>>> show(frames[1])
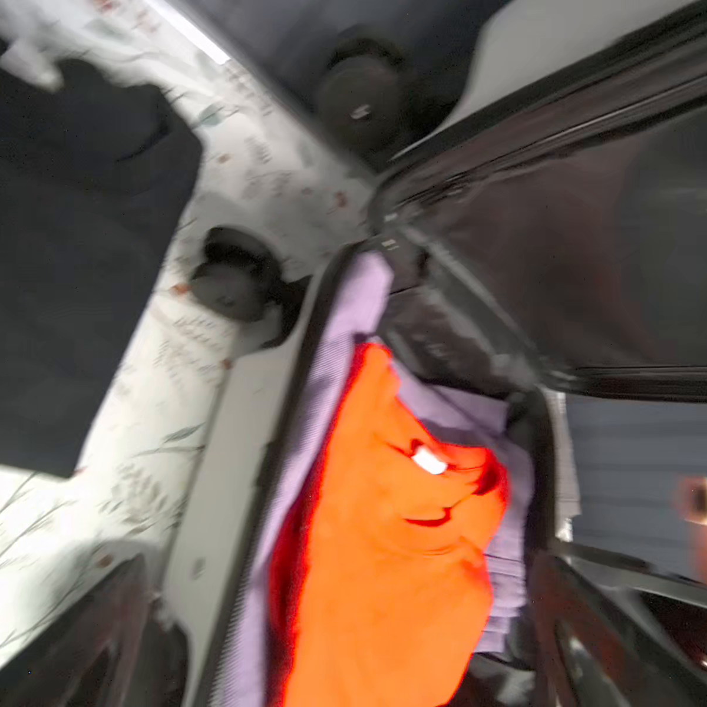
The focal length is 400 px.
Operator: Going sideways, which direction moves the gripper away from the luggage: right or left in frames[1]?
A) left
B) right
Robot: A
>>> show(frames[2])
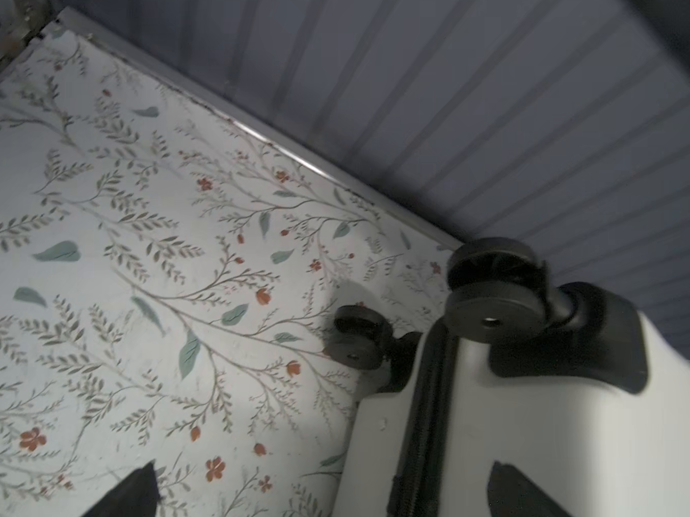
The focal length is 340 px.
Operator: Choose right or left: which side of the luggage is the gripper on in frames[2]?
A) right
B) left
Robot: B
